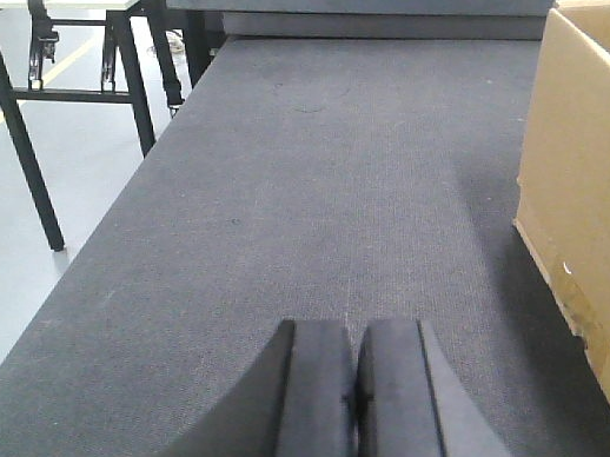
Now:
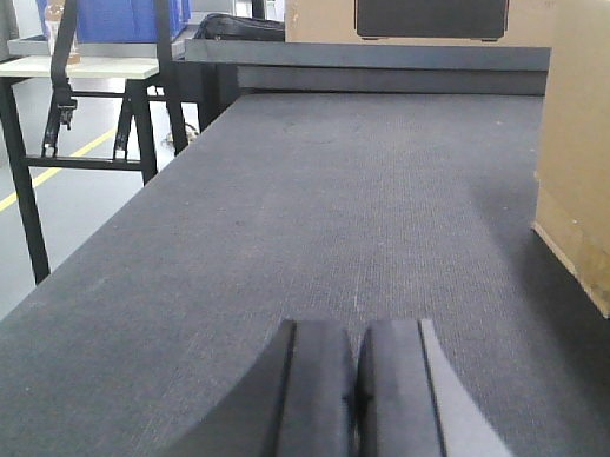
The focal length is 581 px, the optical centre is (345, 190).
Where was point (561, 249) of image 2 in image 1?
[538, 256]
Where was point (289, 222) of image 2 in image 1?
[282, 220]
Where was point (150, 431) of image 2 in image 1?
out of view
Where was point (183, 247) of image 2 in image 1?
[183, 254]
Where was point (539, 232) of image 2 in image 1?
[520, 231]
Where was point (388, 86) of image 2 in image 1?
[378, 32]
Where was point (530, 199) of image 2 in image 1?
[513, 187]
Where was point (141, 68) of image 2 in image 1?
out of view
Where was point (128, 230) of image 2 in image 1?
[129, 231]
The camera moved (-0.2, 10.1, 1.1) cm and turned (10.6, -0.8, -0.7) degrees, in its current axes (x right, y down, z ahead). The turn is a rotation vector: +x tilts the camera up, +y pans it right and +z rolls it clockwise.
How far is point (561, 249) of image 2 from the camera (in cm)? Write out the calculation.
Match in image 1: (538, 256)
Lens distortion: small
With the camera's turn undone = (538, 256) rotated by (-10.6, 0.8, 0.7) degrees = (553, 372)
Parallax in y = 372 - 249 = 123 px
Pixels from centre = 372 - 190 = 182 px
Depth = (focal length × move down - pixels from centre × move ahead) / parallax = (581 × 10.1 - 182 × 1.1) / 123 = (5868.1 - 200.2) / 123 = 5667.9 / 123 = 46.1 cm
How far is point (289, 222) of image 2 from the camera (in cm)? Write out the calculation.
Match in image 1: (282, 220)
Lens distortion: small
With the camera's turn undone = (282, 220) rotated by (-10.6, 0.8, 0.7) degrees = (288, 329)
Parallax in y = 329 - 222 = 107 px
Pixels from centre = 329 - 190 = 139 px
Depth = (focal length × move down - pixels from centre × move ahead) / parallax = (581 × 10.1 - 139 × 1.1) / 107 = (5868.1 - 152.9) / 107 = 5715.2 / 107 = 53.4 cm
